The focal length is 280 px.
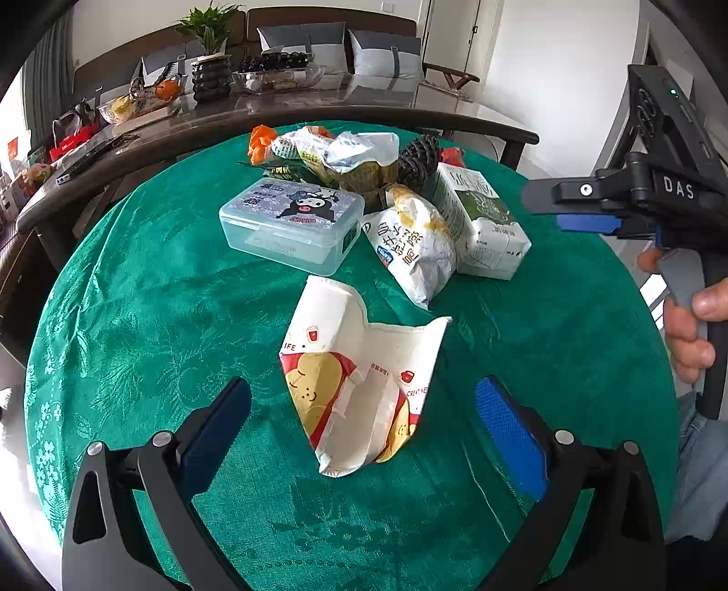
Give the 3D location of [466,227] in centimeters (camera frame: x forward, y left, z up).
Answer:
(17.6, -6.9, 5.2)

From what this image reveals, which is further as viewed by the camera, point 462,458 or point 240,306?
point 240,306

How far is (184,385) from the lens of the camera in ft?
0.390

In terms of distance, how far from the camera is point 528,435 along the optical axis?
6.8 cm

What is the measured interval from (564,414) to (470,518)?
0.285 feet

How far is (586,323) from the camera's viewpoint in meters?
0.178

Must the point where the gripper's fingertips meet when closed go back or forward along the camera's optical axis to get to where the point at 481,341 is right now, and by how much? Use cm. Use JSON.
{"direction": "forward", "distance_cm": 2.5}

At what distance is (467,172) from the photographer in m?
0.227

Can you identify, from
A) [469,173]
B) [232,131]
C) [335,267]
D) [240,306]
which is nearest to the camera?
[240,306]

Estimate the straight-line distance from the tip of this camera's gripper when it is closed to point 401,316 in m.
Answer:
0.047

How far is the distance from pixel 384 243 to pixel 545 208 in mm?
100

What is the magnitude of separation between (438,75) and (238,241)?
7.537 ft

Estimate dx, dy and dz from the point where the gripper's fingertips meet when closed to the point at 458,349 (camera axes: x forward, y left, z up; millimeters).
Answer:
(19, -54, 9)

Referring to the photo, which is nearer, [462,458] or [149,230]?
[462,458]

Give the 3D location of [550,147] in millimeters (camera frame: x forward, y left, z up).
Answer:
(1741, -1626, 1375)

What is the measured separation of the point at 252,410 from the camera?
117 millimetres

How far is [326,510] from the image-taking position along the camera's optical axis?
93 millimetres

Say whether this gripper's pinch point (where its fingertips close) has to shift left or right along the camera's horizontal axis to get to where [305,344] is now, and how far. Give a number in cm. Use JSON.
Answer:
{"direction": "left", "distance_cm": 2.3}

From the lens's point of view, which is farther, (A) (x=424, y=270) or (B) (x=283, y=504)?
(A) (x=424, y=270)

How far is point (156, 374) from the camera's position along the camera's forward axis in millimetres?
118

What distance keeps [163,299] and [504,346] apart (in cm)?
21.9

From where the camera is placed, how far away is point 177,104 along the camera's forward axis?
17.18 inches

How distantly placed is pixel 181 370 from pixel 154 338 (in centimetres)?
3.3

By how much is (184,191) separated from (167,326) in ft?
0.593

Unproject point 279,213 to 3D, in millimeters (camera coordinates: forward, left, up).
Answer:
(163, 53, 57)

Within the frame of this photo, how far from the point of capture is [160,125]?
349 mm

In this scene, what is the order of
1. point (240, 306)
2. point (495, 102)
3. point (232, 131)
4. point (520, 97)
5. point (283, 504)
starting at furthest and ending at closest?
point (495, 102), point (520, 97), point (232, 131), point (240, 306), point (283, 504)
